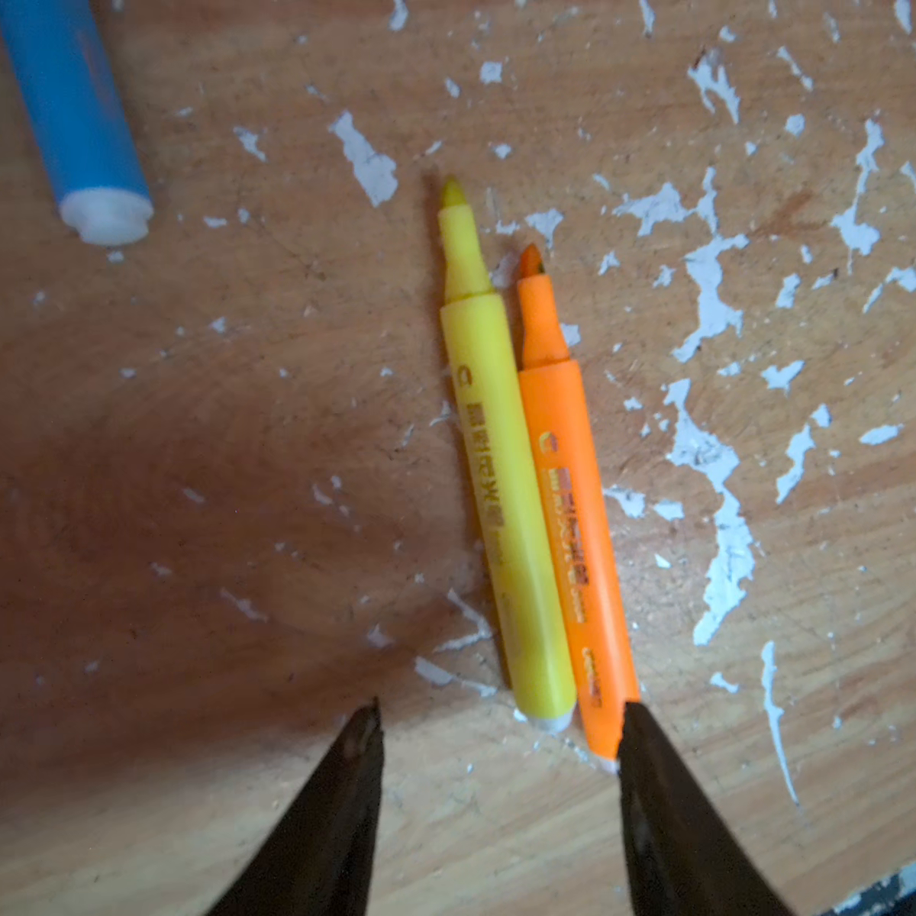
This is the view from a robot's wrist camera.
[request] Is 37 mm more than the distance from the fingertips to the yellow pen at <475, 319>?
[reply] no
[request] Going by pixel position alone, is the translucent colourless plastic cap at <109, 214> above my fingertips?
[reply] Yes.
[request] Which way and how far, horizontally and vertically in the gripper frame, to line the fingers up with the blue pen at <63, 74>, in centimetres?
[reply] The in-plane displacement from the gripper axis to the blue pen at <63, 74> amounts to 7.6 cm left and 10.1 cm up.
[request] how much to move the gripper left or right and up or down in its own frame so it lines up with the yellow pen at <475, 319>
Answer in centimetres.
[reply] The alignment correction needed for the yellow pen at <475, 319> in the tool frame is 0.2 cm left and 5.9 cm up.
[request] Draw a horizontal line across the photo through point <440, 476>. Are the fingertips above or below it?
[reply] In the photo, the fingertips are below point <440, 476>.
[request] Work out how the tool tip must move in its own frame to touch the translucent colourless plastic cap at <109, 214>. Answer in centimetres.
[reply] Go 7.1 cm left, 8.0 cm up and 4.5 cm forward.
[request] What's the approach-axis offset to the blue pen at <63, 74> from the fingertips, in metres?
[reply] Something like 0.050 m.
